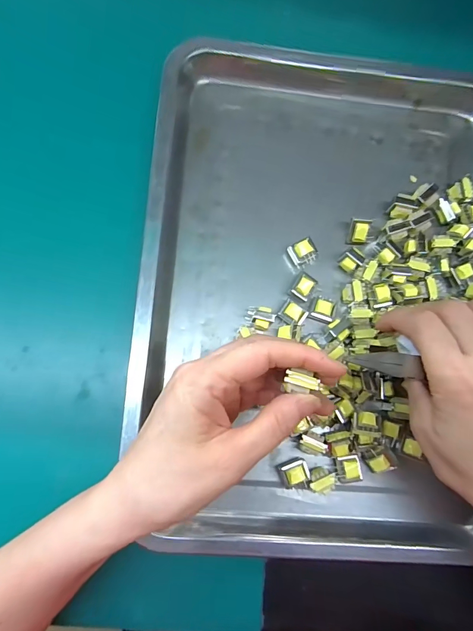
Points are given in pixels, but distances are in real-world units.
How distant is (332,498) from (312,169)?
26.6 centimetres

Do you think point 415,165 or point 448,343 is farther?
point 415,165

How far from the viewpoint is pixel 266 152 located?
320 millimetres

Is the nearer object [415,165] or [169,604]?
[169,604]

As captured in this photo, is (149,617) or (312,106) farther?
(312,106)

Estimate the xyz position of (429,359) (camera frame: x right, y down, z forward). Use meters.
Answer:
(0.107, 0.025, 0.196)

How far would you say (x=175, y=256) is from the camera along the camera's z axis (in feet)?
0.959

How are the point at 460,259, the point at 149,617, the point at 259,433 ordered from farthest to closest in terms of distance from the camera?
1. the point at 460,259
2. the point at 149,617
3. the point at 259,433

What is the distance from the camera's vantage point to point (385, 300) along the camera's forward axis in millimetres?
283

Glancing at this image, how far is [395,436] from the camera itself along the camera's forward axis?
0.260 metres

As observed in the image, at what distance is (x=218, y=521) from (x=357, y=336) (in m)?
0.171

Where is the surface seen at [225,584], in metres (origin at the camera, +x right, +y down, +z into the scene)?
(-0.008, 0.199, 0.253)

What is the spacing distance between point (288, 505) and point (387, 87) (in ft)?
1.175

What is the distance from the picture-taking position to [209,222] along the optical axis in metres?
0.305

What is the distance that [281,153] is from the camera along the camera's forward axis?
320 mm

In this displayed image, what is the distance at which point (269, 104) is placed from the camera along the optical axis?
1.071 feet

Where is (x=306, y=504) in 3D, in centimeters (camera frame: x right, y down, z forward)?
(5.3, 14.3, 26.2)

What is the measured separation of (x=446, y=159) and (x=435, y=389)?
0.228m

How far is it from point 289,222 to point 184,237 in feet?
0.285

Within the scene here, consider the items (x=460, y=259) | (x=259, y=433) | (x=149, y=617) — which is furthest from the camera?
(x=460, y=259)

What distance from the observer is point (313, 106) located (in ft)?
1.071

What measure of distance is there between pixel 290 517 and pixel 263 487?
0.029 metres

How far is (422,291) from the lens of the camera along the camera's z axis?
0.941 feet
